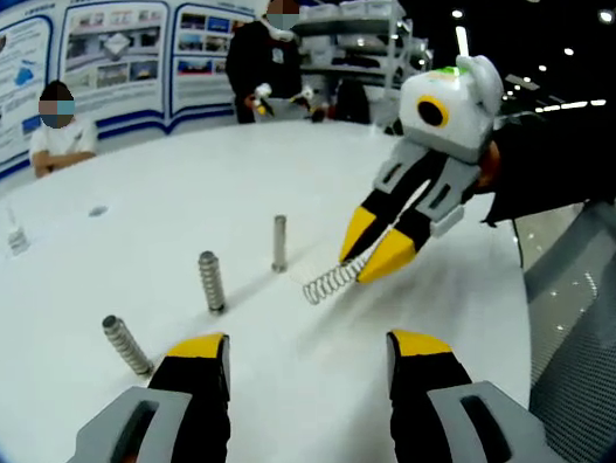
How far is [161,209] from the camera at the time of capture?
0.33 meters

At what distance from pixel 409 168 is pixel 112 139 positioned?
215.2cm

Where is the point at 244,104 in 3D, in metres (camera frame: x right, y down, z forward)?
(-0.350, -0.702, 1.220)

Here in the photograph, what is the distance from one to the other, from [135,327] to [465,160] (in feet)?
0.99

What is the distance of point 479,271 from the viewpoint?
0.840 ft

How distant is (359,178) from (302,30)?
2.85 metres

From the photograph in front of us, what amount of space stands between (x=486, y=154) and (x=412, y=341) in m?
0.18

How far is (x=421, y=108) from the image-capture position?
15.4cm

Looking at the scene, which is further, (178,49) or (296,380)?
(178,49)

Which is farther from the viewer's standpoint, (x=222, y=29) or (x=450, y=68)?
(x=222, y=29)

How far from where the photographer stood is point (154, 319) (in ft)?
0.57

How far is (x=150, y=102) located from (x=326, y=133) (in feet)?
5.32

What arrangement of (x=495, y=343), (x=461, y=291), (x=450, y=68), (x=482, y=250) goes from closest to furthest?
(x=450, y=68)
(x=495, y=343)
(x=461, y=291)
(x=482, y=250)

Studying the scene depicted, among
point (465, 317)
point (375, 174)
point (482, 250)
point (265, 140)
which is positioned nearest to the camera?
point (465, 317)

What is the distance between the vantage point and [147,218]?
311 mm

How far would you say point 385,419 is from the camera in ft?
0.40

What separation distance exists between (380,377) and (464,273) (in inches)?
7.06

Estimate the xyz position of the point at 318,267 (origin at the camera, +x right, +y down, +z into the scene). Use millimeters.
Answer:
(11, 37, 256)

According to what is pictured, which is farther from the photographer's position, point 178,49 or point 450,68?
point 178,49

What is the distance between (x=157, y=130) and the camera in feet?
5.66

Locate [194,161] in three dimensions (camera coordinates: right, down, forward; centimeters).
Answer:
(-28.4, -17.2, 55.8)

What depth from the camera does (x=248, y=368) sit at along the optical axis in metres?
0.15

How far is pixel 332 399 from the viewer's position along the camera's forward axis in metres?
0.14
